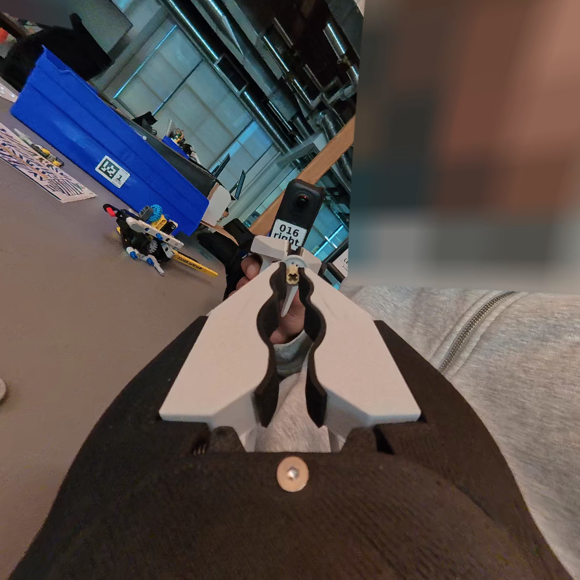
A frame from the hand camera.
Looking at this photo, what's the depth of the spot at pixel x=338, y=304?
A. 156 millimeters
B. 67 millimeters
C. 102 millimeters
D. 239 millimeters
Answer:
C.
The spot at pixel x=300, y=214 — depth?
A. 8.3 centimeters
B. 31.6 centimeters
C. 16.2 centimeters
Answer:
B.
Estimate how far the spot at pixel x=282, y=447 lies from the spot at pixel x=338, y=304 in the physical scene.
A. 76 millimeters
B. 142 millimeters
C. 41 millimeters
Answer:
B.
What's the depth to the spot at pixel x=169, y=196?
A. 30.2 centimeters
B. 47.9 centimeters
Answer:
B.
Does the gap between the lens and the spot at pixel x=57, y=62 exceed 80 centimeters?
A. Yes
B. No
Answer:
B.
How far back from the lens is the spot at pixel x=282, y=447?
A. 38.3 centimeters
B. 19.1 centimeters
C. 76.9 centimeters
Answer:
B.
